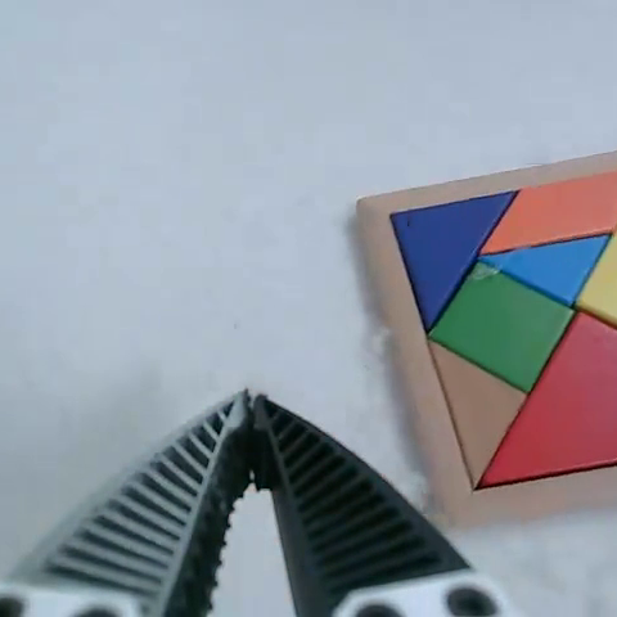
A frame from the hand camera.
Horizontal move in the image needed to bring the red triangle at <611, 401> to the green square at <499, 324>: left.
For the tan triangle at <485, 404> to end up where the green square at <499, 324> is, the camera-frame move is 0.7 cm to the right, 2.5 cm up and 0.8 cm forward.
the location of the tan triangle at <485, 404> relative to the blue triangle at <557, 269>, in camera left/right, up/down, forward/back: 3.0 cm to the left, 4.4 cm down and 1.5 cm back
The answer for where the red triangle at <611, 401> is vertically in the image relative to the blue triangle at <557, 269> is down.
